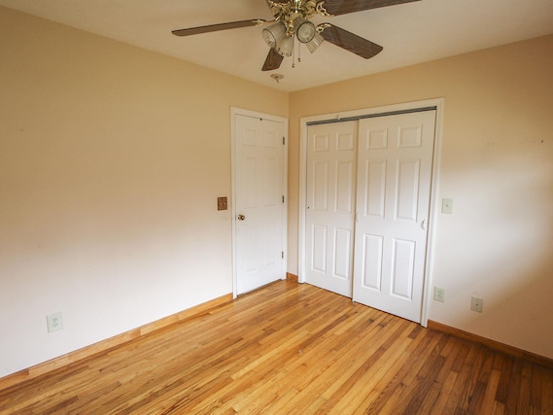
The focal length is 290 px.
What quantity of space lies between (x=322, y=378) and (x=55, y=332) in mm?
1872

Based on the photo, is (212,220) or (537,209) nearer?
(537,209)

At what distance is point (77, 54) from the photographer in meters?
2.01

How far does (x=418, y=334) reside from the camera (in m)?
2.42

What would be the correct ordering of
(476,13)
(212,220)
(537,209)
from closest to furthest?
(476,13), (537,209), (212,220)

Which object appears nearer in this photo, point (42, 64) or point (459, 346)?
point (42, 64)

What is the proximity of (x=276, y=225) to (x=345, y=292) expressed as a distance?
1.11 meters

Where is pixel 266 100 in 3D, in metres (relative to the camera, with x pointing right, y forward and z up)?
(-0.10, 3.22, 1.20)

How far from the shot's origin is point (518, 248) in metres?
2.05

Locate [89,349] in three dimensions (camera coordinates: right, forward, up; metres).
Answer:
(-1.39, 2.21, -1.06)

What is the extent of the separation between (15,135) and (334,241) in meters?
2.79

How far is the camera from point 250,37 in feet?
6.71

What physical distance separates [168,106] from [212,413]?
7.43ft

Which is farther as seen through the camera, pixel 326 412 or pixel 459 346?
pixel 459 346

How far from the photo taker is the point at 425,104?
2394 millimetres

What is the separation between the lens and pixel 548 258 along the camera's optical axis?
1.94 metres

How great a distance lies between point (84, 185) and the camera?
6.89ft

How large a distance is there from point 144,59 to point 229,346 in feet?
7.77

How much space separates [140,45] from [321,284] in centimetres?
292

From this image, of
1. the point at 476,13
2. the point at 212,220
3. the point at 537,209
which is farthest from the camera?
the point at 212,220

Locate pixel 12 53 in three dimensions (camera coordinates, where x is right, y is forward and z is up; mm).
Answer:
(-1581, 1793, 922)

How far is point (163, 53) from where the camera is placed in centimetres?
240

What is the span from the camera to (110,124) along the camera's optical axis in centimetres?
219
